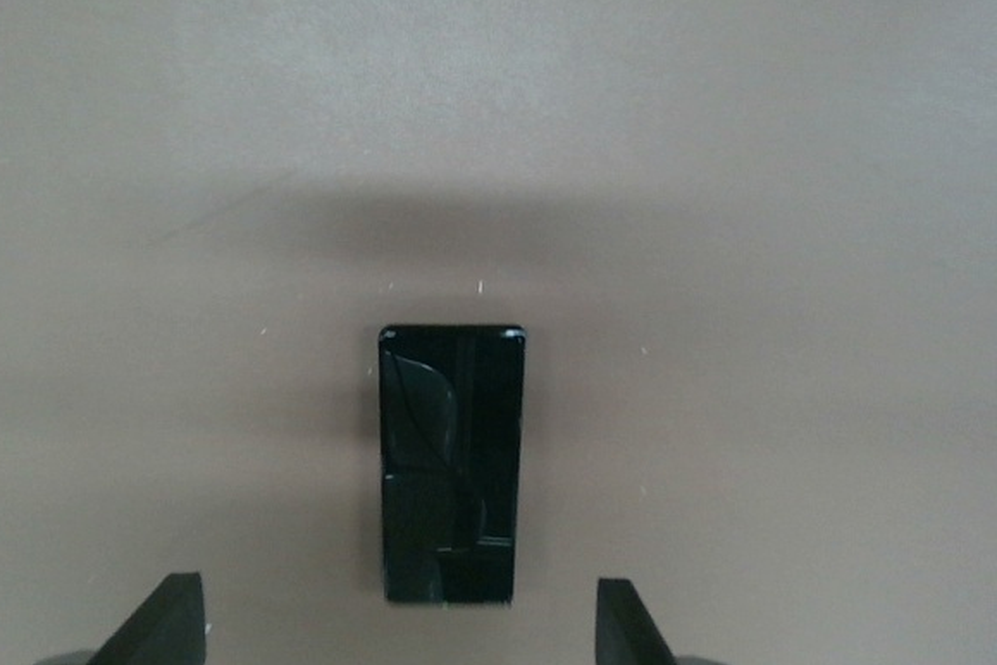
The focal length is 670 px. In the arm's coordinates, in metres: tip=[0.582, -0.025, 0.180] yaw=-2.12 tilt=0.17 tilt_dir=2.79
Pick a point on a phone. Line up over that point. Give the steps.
Phone: pixel (452, 378)
Going straight down, the gripper lands at: (412, 373)
Gap right in the image ≈ 0.020 m
Gap up in the image ≈ -0.003 m
Image right, in the arm's axes = (cos(yaw), sin(yaw)) = (cos(-2.12), sin(-2.12)) = (-0.522, -0.853)
Image up, in the arm's axes = (-sin(yaw), cos(yaw)) = (0.853, -0.522)
Move = gap right × image right + gap up × image up = 0.020 × (-0.522, -0.853) + (-0.003) × (0.853, -0.522) = (-0.013, -0.015) m
Target = tip + move = (0.582, -0.025) + (-0.013, -0.015) = (0.569, -0.040) m
Distance to move = √((-0.013)² + (-0.015)²) = 0.01985 m
Lined up before moving (within 0.02 m)? 0.01985 < 0.02, so yes
